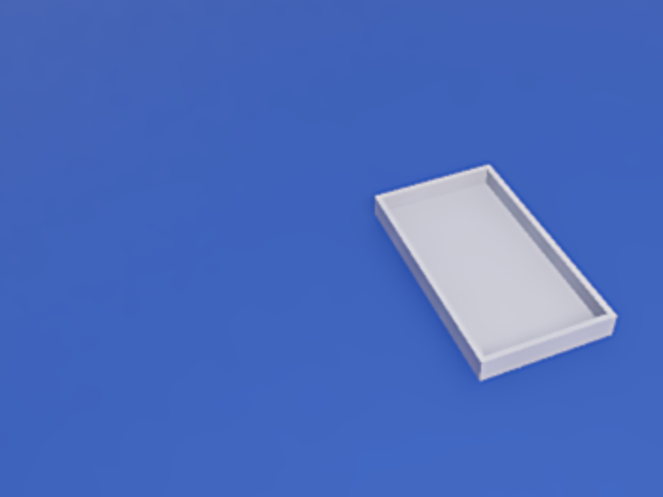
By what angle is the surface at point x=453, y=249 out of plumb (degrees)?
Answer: 90
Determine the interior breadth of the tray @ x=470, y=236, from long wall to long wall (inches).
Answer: 2.2
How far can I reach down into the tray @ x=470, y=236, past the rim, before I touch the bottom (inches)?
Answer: 0.3
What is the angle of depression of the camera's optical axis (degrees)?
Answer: 44
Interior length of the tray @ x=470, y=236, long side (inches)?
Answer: 4.1
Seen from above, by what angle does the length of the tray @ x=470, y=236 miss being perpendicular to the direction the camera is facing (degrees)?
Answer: 70
